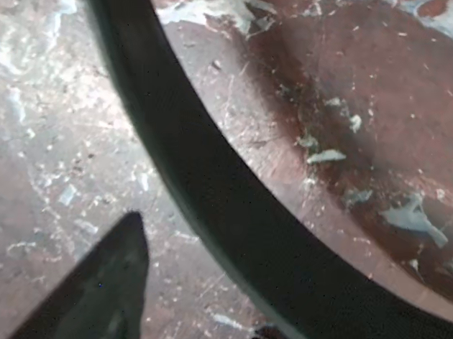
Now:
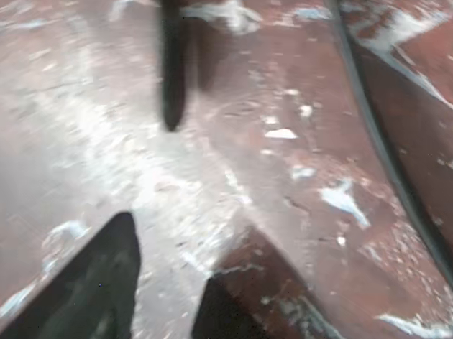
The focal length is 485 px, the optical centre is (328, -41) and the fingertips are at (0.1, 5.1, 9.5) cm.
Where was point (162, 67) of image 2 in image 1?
[132, 109]
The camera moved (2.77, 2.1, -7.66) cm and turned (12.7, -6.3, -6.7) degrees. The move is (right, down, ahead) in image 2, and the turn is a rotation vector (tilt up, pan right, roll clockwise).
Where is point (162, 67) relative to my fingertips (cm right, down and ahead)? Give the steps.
Same point in image 1: (132, 109)
Lens distortion: small
Corrected for the turn = (132, 109) rotated by (-12.7, 6.3, 6.7) degrees = (154, 205)
Disparity in y = 205 − 67 = 138 px
Pixels from centre = 205 − (-41) = 246 px
Depth = (focal length × move down − pixels from centre × move ahead) / disparity = (485 × 2.1 − 246 × (-7.66)) / 138 = (1018.5 − (-1884.36)) / 138 = 2902.86 / 138 = 21.0 cm
Right of the camera ≈ -7.2 cm
Down from the camera ≈ 4.4 cm
From the fingertips = (right, down, depth) − fingertips = (-7.2, 4.4, 21.0) − (0.1, 5.1, 9.5) = (-7.3, -0.7, 11.5) cm
Is that point where the fingertips would close? no
